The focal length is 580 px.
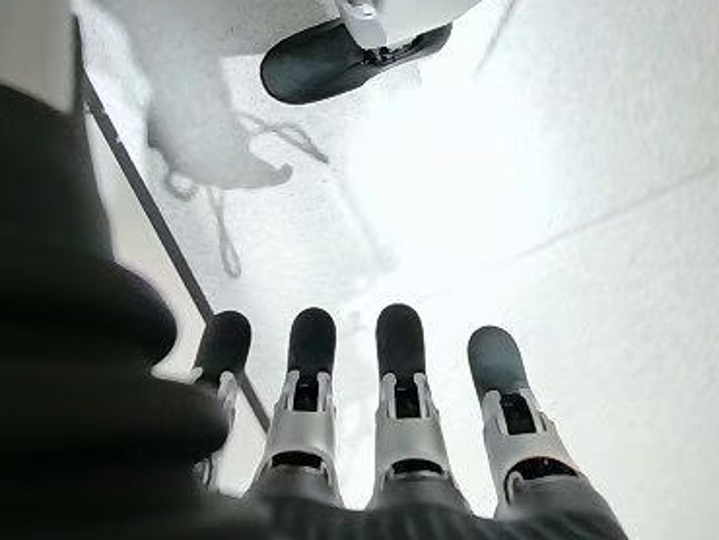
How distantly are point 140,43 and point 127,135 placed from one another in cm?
8.1

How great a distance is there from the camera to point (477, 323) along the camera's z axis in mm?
529

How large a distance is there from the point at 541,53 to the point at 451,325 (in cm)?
24.5

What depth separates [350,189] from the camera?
1.680 feet

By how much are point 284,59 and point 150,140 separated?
5.71 inches

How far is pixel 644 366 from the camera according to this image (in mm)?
533

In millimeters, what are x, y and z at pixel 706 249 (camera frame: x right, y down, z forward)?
(296, -18, 512)

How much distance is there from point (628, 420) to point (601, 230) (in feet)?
0.579

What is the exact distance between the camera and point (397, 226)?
517 millimetres

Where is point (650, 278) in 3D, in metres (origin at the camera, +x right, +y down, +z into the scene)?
(0.252, 0.007, 0.519)

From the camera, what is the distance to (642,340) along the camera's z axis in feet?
1.736

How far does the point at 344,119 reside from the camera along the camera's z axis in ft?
1.646

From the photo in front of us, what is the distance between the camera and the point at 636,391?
53.8cm

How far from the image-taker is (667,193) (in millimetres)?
504

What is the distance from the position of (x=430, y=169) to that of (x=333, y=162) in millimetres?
86

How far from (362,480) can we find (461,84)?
375 millimetres

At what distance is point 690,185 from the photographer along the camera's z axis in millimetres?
502

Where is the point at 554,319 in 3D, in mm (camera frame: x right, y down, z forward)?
(174, 44, 528)
